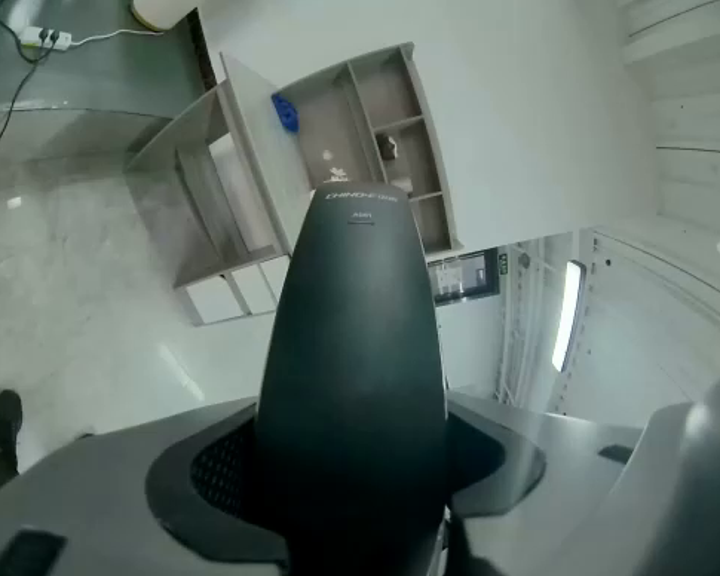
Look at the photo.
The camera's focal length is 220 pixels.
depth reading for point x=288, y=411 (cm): 7.8
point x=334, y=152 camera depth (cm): 93.7
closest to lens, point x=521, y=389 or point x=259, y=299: point x=259, y=299
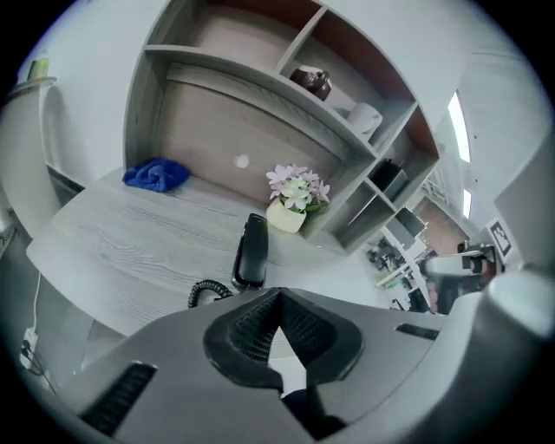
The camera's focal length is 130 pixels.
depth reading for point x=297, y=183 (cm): 33.4
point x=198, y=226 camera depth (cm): 27.7
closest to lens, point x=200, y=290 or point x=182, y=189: point x=200, y=290
